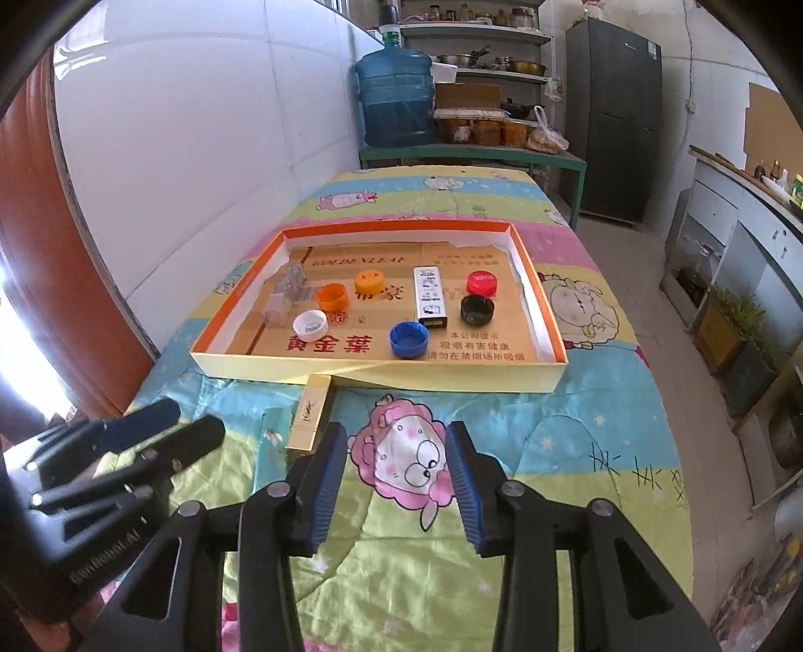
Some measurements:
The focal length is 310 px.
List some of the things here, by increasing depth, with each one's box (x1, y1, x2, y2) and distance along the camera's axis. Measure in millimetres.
plastic bottle cap: [389, 321, 429, 359]; 250 mm
plastic bottle cap: [460, 294, 494, 327]; 260 mm
plastic bottle cap: [293, 310, 328, 342]; 268 mm
small white box: [414, 266, 447, 328]; 268 mm
clear plastic bottle: [253, 263, 305, 328]; 272 mm
plastic bottle cap: [467, 270, 498, 297]; 282 mm
plastic bottle cap: [354, 269, 385, 296]; 294 mm
plastic bottle cap: [315, 283, 349, 313]; 296 mm
white plastic bag: [525, 106, 569, 153]; 802 mm
plastic food container: [502, 120, 527, 148]; 842 mm
plastic food container: [472, 120, 502, 146]; 859 mm
plastic food container: [438, 119, 471, 144]; 878 mm
metal pot: [500, 98, 534, 120]; 1487 mm

